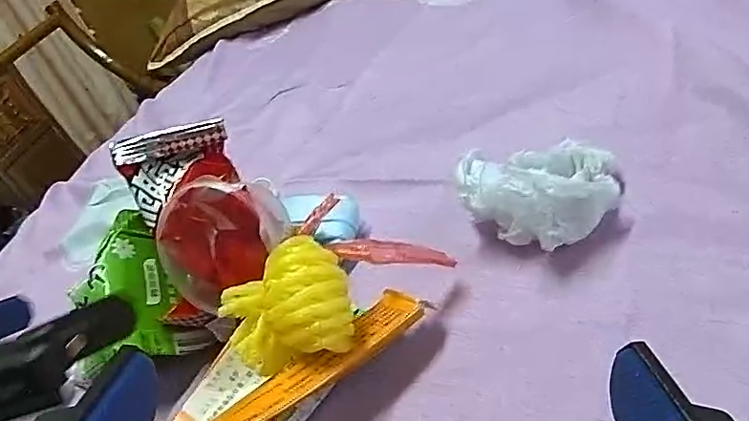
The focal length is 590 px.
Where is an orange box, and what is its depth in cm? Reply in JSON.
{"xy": [278, 397], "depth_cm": 18.0}
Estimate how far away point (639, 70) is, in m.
0.290
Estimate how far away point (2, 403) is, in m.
0.147
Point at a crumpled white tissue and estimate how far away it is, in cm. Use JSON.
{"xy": [541, 197], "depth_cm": 20.6}
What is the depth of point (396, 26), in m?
0.514
